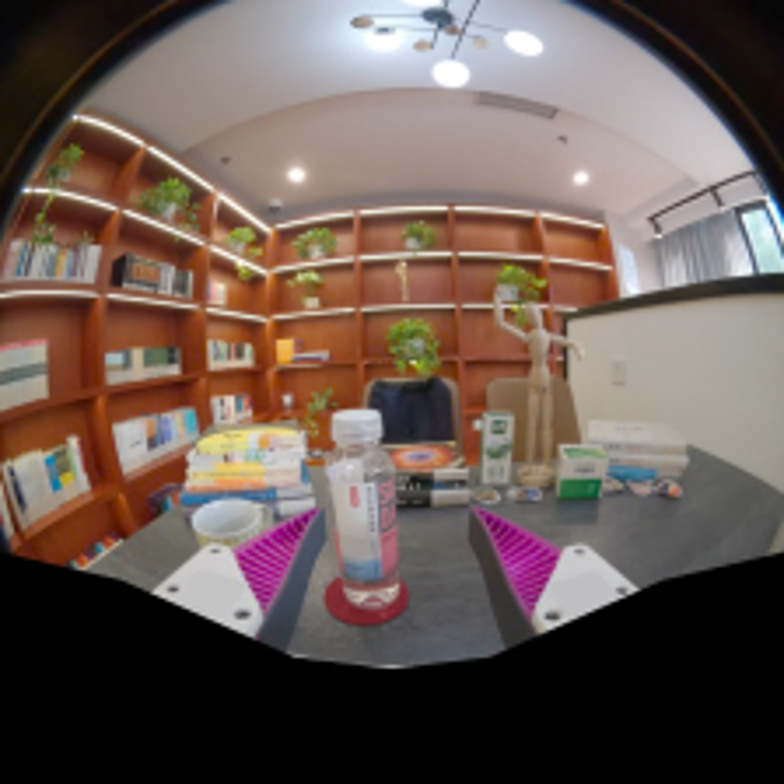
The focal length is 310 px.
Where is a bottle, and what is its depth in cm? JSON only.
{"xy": [362, 474], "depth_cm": 20.7}
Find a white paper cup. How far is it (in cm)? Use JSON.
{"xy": [232, 519], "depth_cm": 27.8}
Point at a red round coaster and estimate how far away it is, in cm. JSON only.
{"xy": [337, 600], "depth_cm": 24.6}
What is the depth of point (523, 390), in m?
1.068
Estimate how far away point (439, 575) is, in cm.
29.1
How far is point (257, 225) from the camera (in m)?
2.250
